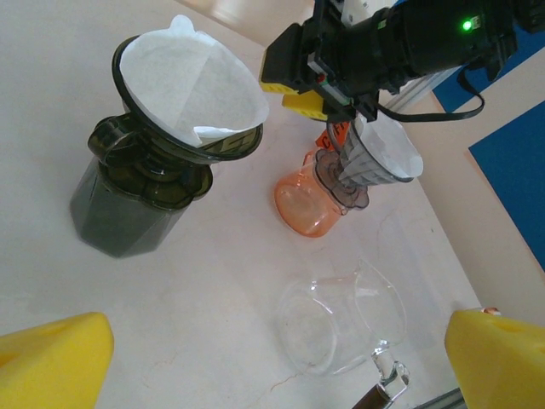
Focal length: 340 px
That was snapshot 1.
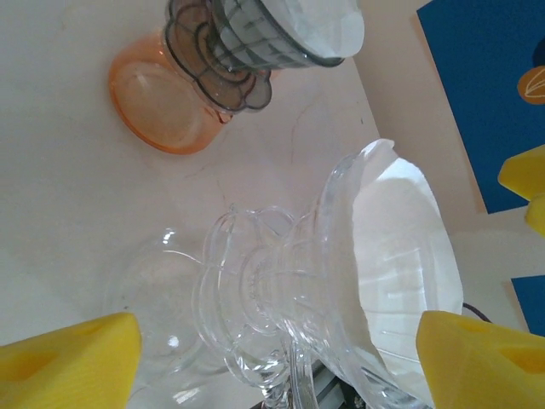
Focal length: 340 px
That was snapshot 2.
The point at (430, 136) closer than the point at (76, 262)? No.
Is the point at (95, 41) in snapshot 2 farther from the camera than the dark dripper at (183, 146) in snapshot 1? Yes.
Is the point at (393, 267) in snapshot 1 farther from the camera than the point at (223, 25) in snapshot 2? Yes.
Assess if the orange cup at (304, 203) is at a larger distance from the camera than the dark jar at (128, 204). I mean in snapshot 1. Yes.
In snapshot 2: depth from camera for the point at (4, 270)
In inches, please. 7.6 inches.
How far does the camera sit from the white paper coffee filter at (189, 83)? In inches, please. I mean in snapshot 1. 9.3 inches.
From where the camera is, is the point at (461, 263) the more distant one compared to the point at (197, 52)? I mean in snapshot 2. Yes.
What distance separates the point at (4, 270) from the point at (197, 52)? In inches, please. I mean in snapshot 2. 7.1 inches.
